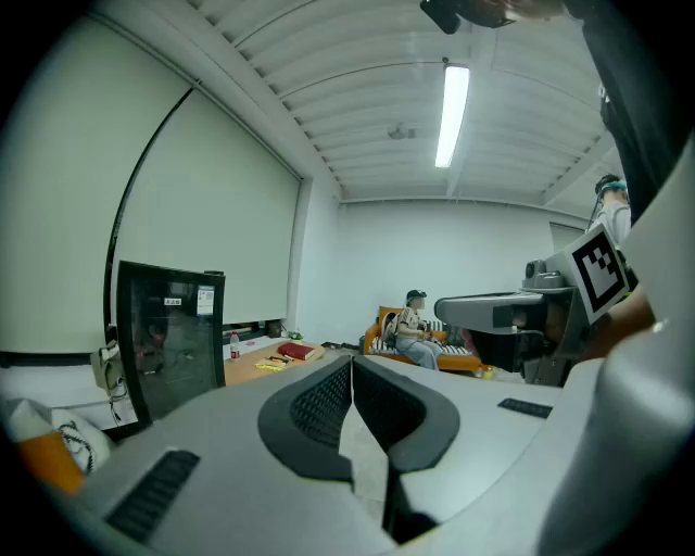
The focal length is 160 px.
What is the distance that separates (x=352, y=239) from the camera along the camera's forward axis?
2.904 metres

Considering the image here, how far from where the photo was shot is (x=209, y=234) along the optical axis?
1068mm

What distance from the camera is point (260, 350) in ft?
4.049

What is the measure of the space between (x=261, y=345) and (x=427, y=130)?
2.983 meters

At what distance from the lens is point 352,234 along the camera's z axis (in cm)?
291.7

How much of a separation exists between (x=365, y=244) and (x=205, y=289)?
2551 millimetres

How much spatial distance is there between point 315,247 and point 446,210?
2305 millimetres

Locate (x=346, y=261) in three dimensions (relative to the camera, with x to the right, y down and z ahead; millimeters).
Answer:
(-35, -271, 2875)

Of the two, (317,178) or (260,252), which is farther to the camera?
(317,178)

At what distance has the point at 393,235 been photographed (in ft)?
8.891

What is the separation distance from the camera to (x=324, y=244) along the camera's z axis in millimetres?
2519

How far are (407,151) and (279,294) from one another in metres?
2.487

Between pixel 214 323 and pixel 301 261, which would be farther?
pixel 301 261

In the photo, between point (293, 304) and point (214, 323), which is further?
point (293, 304)

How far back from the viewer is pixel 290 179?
1928 mm

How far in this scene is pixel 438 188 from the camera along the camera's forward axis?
2.428 meters

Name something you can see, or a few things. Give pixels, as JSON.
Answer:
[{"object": "fridge", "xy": [169, 338]}]

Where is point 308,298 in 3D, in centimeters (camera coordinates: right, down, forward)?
(-54.3, 29.4, 217.9)
